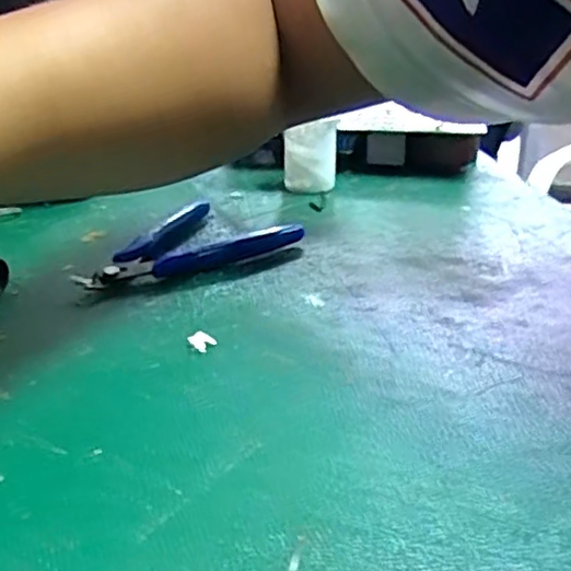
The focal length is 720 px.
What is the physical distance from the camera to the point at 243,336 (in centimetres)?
30.9

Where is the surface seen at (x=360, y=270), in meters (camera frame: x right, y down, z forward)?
(0.038, -0.008, 0.373)

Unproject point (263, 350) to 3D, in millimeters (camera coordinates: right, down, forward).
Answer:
(-9, 27, 298)

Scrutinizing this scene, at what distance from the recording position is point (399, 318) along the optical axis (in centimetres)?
32.4

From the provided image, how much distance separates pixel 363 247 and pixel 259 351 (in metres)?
0.128

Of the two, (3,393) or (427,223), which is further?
(427,223)

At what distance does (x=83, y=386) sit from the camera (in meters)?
0.273

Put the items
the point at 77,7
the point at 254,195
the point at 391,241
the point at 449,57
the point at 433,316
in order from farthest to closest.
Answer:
the point at 254,195
the point at 391,241
the point at 433,316
the point at 449,57
the point at 77,7

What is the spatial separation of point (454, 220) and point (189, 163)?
200 mm

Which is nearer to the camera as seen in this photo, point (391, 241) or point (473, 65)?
point (473, 65)

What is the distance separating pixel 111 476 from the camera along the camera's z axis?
0.227m

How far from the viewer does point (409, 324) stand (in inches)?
12.57

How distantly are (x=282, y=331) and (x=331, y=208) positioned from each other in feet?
0.545

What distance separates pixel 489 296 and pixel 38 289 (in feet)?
0.710

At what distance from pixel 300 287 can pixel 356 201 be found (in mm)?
135

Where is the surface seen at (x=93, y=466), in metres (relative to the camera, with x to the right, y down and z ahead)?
(-0.061, 0.058, 0.231)

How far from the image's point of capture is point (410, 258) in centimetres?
38.8

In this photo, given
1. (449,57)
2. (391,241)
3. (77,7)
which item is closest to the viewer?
(77,7)

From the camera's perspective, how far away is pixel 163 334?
0.310 meters

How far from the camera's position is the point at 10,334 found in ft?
1.005

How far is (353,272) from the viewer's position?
37.1cm

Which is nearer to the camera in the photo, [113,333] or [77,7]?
[77,7]

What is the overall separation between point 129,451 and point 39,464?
0.029 metres
